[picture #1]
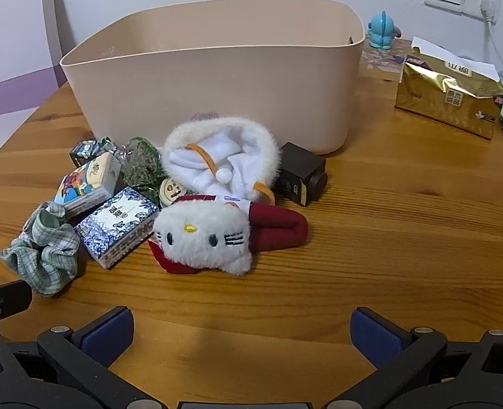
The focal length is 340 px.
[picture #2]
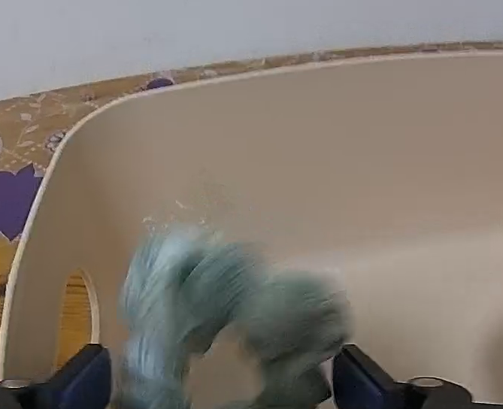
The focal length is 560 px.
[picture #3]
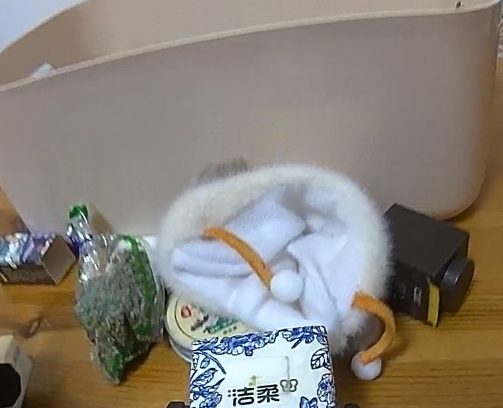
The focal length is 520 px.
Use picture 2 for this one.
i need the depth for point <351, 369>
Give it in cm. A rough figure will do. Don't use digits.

twelve centimetres

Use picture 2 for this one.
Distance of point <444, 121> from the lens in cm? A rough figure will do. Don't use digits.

twenty-six centimetres

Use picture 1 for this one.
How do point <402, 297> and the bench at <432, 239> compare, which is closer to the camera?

point <402, 297>

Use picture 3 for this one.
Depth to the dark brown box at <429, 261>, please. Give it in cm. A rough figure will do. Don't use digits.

twenty centimetres

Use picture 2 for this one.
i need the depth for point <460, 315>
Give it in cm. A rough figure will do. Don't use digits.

twenty-seven centimetres

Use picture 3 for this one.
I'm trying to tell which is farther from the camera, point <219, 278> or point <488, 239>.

point <488, 239>

